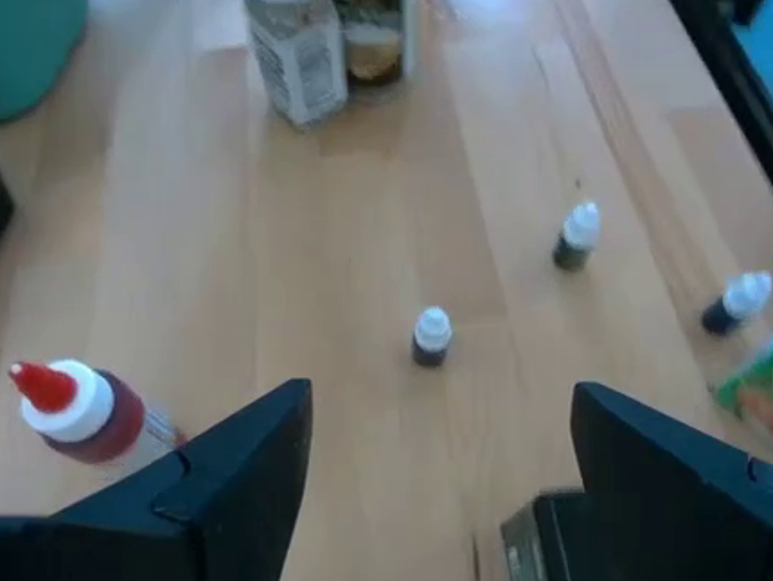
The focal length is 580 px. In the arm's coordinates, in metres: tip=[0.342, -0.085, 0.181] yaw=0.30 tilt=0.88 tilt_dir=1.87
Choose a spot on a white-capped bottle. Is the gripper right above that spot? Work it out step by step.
White-capped bottle: at (743, 301)
Spot straight below the gripper: (410, 548)
Offset right in the picture ~ 0.169 m
Offset up in the picture ~ 0.109 m
Picture right, in the arm's axes = (cos(yaw), sin(yaw)) = (cos(0.30), sin(0.30)) = (0.955, 0.296)
Picture up, in the arm's axes = (-sin(yaw), cos(yaw)) = (-0.296, 0.955)
Move = offset right * picture right + offset up * picture up = 0.169 * (0.955, 0.296) + 0.109 * (-0.296, 0.955) = (0.129, 0.154) m
Goal = tip + move = (0.342, -0.085) + (0.129, 0.154) = (0.471, 0.069) m
Length of the move = sqrt(0.129**2 + 0.154**2) = 0.201 m
Lined up (within 0.02 m)? 0.201 >= 0.02, so no
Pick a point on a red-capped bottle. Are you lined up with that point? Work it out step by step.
Red-capped bottle: at (90, 418)
Spot straight below the gripper: (410, 548)
Offset right in the picture ~ -0.118 m
Offset up in the picture ~ 0.031 m
Picture right, in the arm's axes = (cos(yaw), sin(yaw)) = (cos(0.30), sin(0.30)) = (0.955, 0.296)
Picture up, in the arm's axes = (-sin(yaw), cos(yaw)) = (-0.296, 0.955)
Move = offset right * picture right + offset up * picture up = -0.118 * (0.955, 0.296) + 0.031 * (-0.296, 0.955) = (-0.122, -0.005) m
Goal = tip + move = (0.342, -0.085) + (-0.122, -0.005) = (0.220, -0.090) m
Length of the move = sqrt((-0.122)**2 + (-0.005)**2) = 0.122 m
Lined up (within 0.02 m)? 0.122 >= 0.02, so no
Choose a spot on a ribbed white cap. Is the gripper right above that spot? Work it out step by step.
Ribbed white cap: at (435, 331)
Spot straight below the gripper: (410, 548)
Offset right in the picture ~ 0.013 m
Offset up in the picture ~ 0.092 m
Picture right, in the arm's axes = (cos(yaw), sin(yaw)) = (cos(0.30), sin(0.30)) = (0.955, 0.296)
Picture up, in the arm's axes = (-sin(yaw), cos(yaw)) = (-0.296, 0.955)
Move = offset right * picture right + offset up * picture up = 0.013 * (0.955, 0.296) + 0.092 * (-0.296, 0.955) = (-0.015, 0.092) m
Goal = tip + move = (0.342, -0.085) + (-0.015, 0.092) = (0.327, 0.007) m
Length of the move = sqrt((-0.015)**2 + 0.092**2) = 0.093 m
Lined up (within 0.02 m)? 0.093 >= 0.02, so no
